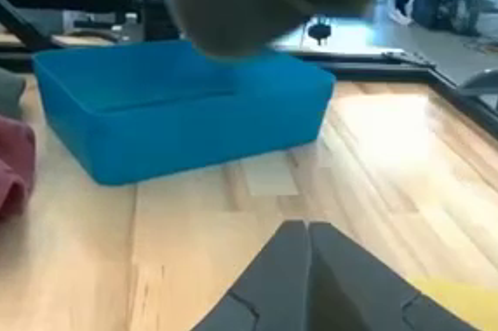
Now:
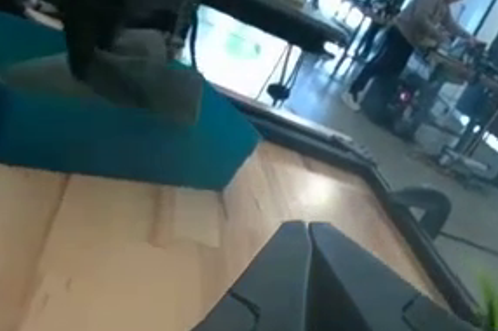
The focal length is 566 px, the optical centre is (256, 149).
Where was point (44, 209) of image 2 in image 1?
[124, 208]
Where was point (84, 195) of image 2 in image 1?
[156, 186]
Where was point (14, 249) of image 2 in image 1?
[106, 253]
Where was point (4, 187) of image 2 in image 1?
[81, 201]
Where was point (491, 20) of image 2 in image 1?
out of view
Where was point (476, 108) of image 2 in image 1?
out of view
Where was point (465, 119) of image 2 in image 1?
out of view
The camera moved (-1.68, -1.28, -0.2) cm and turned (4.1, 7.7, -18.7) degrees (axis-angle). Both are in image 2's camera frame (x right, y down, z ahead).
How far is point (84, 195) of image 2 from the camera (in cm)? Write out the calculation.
In image 1: (156, 186)
Lens distortion: small
Without the rotation = (156, 186) rotated by (-4.1, -7.7, 18.7) degrees = (62, 180)
Disparity in x = 62 - 84 = -22 px
Pixels from centre = 62 - 256 = -194 px
Depth = (focal length × move right - pixels from centre × move ahead) / disparity = (566 × (-1.68) - (-194) × (-0.2)) / (-22) = (-950.88 - 38.8) / (-22) = -989.68 / (-22) = 45.0 cm
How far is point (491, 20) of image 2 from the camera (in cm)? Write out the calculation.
In image 1: out of view, so can't triangulate
Depth by eye ≈ 471.9 cm
